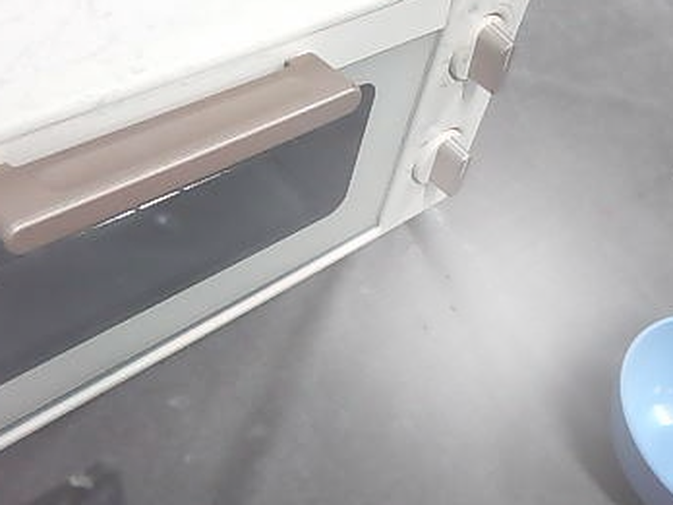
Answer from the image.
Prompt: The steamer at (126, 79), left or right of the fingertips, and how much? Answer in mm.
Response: Left by 104 mm

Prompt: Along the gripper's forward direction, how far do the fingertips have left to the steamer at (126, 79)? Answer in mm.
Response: Approximately 176 mm

